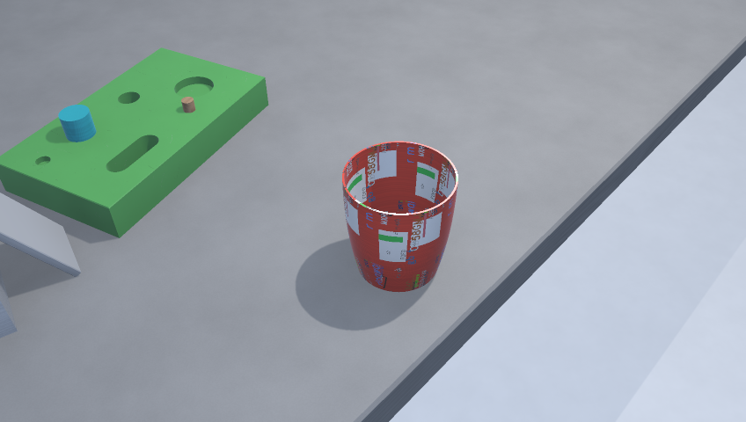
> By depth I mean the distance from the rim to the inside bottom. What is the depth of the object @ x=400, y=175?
2.4 inches
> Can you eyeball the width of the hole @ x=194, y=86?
1.1 inches
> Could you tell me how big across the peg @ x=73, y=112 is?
0.8 inches
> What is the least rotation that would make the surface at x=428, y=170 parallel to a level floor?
88°
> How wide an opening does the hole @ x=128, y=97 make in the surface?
0.6 inches
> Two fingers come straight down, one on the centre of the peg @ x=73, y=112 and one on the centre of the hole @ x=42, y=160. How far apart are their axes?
1.3 inches
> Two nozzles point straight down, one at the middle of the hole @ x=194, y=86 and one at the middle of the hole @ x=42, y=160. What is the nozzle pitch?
4.6 inches
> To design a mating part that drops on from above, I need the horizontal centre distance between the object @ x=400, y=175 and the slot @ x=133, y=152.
7.3 inches
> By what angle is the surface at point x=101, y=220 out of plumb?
0°
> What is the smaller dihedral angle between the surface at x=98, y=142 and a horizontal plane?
0°
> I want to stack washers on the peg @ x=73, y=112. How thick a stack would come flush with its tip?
0.7 inches
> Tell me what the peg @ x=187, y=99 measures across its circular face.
0.3 inches
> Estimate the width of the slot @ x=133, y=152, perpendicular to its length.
0.6 inches
